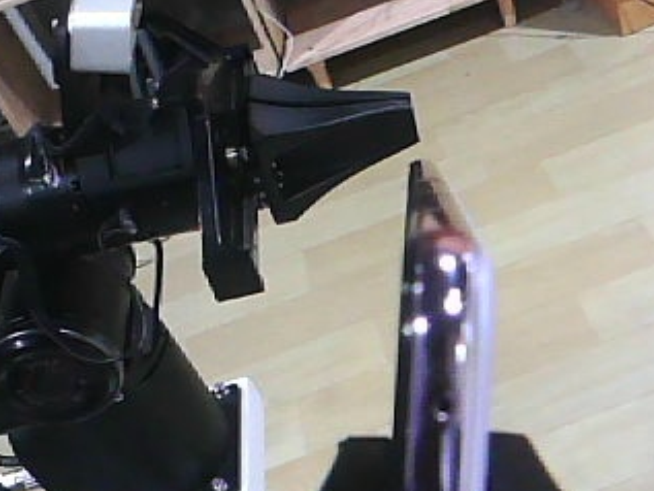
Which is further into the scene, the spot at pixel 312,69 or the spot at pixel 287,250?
the spot at pixel 312,69
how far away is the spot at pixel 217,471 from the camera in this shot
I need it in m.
approximately 0.53 m
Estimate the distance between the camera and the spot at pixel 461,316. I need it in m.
approximately 0.09 m
